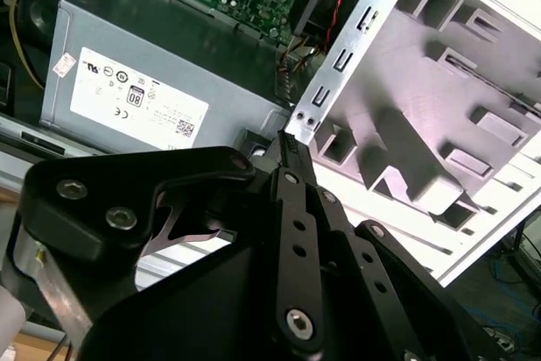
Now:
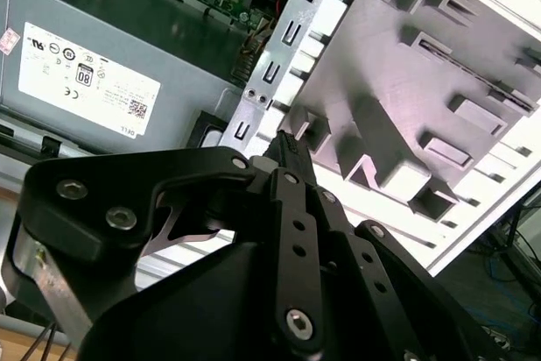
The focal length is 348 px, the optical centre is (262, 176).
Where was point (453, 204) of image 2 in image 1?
[473, 213]
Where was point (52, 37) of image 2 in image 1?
[107, 61]
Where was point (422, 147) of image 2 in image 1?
[443, 158]
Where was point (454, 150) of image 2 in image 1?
[475, 160]
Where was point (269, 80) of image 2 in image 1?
[318, 103]
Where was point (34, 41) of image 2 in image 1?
[89, 65]
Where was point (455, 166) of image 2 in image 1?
[475, 175]
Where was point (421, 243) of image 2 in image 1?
[437, 249]
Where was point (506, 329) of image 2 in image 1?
[510, 330]
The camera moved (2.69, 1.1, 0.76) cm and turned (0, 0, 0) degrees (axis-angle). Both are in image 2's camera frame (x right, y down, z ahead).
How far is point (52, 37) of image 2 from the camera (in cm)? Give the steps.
In image 1: (107, 61)
Lens distortion: small
Corrected for the turn = (107, 61) rotated by (0, 0, 0) degrees = (107, 61)
Parallax in x = 107 - 52 = 55 px
Pixels from centre = 107 - 262 = -155 px
Depth = (focal length * move right - pixels from centre * move ahead) / parallax = (348 * 2.69 - (-155) * 0.76) / 55 = (936.12 - (-117.8)) / 55 = 1053.92 / 55 = 19.2 cm
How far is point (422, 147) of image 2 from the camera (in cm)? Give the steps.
In image 1: (443, 158)
Lens distortion: small
Corrected for the turn = (443, 158) rotated by (0, 0, 0) degrees = (443, 158)
Parallax in x = 443 - 422 = 21 px
Pixels from centre = 443 - 262 = 181 px
Depth = (focal length * move right - pixels from centre * move ahead) / parallax = (348 * 2.69 - 181 * 0.76) / 21 = (936.12 - 137.56) / 21 = 798.56 / 21 = 38.0 cm
